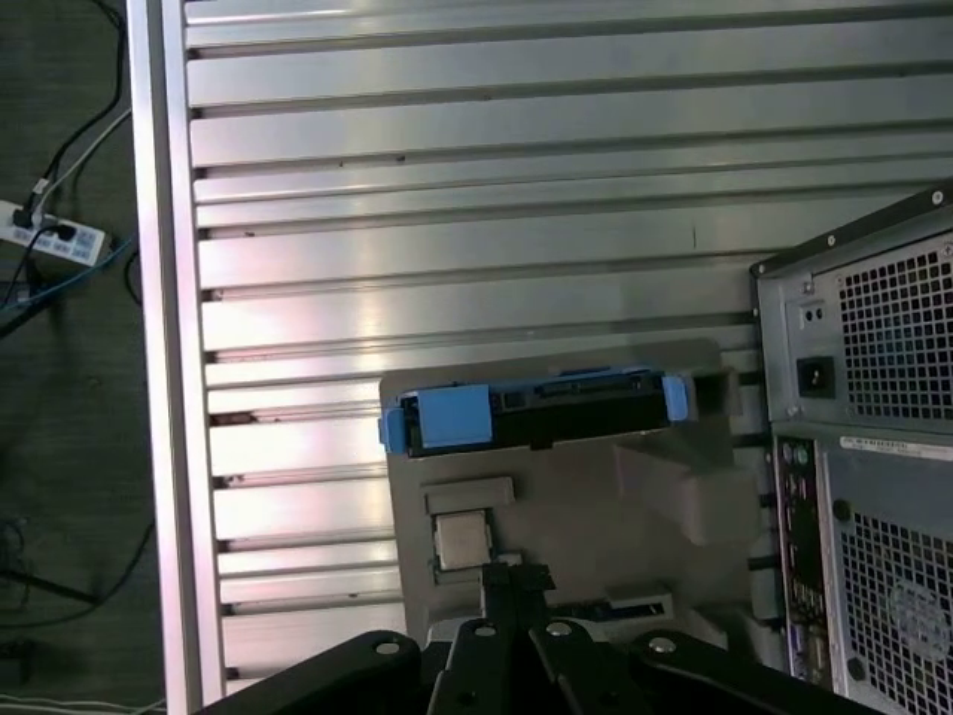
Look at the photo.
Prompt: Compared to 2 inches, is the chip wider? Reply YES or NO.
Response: NO

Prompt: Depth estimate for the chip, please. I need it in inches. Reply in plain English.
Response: In camera coordinates, the chip has a depth of 14.1 inches.

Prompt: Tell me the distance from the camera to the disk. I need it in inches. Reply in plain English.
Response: Relative to the camera, the disk sits at a depth of 8.8 inches.

